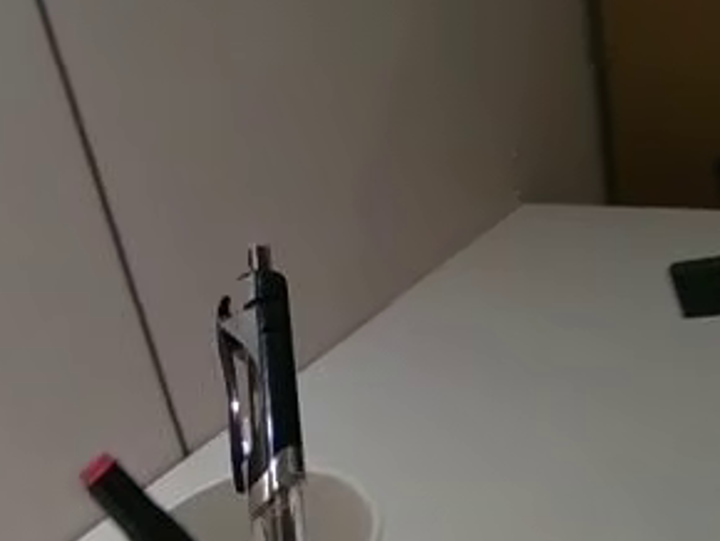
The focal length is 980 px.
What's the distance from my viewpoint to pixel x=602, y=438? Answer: 21.4 in
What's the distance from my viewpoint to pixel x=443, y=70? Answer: 30.7 in
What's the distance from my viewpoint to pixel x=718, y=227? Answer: 31.0 in
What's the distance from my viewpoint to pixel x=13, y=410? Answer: 19.9 in
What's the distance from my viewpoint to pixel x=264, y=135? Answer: 24.9 in
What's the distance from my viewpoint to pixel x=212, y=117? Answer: 23.4 in
